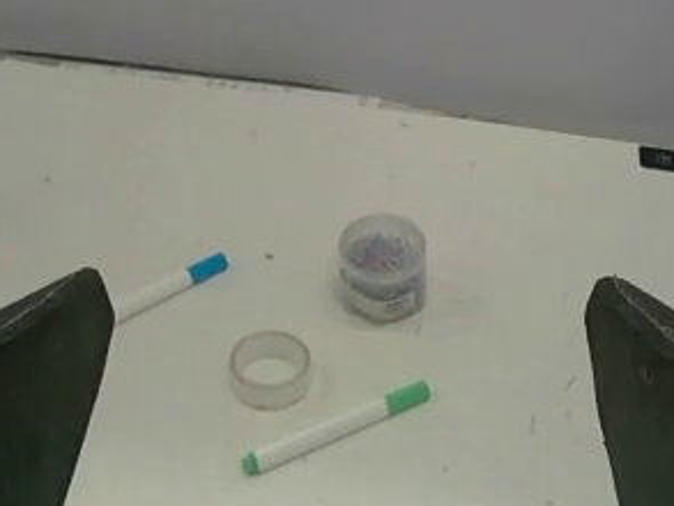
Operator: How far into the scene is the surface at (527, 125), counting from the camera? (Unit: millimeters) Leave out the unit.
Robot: 844
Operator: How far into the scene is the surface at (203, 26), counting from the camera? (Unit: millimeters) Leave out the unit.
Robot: 857
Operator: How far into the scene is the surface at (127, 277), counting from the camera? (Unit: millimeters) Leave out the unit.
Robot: 658
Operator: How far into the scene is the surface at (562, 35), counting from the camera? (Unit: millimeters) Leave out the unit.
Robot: 776
